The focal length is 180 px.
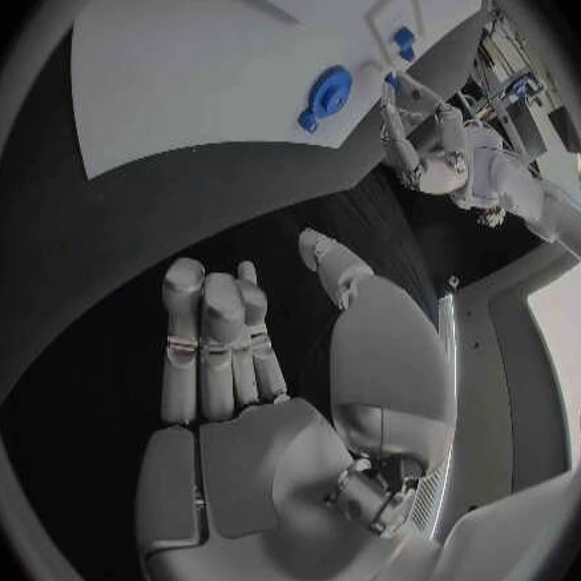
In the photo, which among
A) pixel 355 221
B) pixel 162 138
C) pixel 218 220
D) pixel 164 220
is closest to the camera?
pixel 162 138

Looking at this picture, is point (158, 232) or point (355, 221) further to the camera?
point (355, 221)

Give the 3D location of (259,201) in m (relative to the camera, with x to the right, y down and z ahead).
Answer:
(-0.060, -0.142, 0.334)

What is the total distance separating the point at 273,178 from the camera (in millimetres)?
294

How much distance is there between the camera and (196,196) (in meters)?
0.20

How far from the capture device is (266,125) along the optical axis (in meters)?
0.17

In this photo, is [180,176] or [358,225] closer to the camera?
[180,176]

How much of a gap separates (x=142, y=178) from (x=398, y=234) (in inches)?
84.38

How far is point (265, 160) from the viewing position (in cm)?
23.5

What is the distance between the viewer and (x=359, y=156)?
0.45 meters

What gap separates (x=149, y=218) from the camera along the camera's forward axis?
0.536ft

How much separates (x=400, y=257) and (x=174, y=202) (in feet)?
6.73

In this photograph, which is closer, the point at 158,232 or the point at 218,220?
the point at 158,232

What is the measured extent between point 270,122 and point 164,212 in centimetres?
15.0

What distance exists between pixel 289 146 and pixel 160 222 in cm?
20.3

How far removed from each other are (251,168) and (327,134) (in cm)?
14.1

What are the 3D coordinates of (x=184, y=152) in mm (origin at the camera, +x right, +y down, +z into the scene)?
(-102, -107, 134)

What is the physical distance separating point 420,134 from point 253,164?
1385 mm

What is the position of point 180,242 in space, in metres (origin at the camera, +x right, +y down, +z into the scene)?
(-0.178, -0.063, 0.252)

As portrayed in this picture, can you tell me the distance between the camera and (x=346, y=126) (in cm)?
26.4

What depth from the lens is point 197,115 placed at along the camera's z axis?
108 mm

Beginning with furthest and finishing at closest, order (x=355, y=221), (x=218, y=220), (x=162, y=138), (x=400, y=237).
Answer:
1. (x=400, y=237)
2. (x=355, y=221)
3. (x=218, y=220)
4. (x=162, y=138)

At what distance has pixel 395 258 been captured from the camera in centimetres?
165.8
